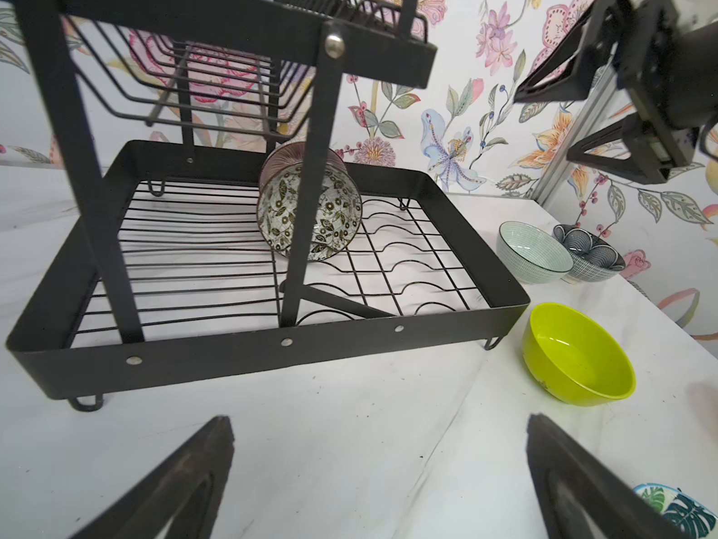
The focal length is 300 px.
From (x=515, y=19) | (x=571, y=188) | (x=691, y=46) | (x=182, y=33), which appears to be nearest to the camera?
(x=182, y=33)

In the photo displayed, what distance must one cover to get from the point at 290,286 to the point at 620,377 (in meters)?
0.35

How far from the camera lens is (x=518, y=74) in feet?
1.84

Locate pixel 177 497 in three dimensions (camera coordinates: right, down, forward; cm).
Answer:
(-4.1, 4.9, 7.5)

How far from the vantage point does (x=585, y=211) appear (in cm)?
67.4

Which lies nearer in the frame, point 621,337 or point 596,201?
point 621,337

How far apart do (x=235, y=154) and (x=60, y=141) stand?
0.30 m

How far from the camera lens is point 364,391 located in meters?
0.29

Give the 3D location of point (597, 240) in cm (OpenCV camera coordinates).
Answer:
(41.5, -4.7, 50.1)

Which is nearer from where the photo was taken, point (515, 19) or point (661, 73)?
point (661, 73)

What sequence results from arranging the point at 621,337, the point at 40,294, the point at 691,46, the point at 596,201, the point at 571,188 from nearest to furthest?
the point at 691,46 → the point at 40,294 → the point at 621,337 → the point at 596,201 → the point at 571,188

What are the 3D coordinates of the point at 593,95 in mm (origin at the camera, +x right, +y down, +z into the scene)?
(508, -352, 617)

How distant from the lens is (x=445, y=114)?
0.58m

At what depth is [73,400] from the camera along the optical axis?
0.23 metres

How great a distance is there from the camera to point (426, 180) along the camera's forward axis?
495 mm

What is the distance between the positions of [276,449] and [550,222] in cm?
67.4

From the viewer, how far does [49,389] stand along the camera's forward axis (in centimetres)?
21.0

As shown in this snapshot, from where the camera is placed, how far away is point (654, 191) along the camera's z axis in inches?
21.62

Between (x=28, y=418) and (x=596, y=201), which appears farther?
(x=596, y=201)

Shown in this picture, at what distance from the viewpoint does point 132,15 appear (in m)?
0.11

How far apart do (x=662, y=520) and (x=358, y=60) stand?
160 millimetres

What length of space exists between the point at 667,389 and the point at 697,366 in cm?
10.4

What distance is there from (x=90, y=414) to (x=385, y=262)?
11.80 inches
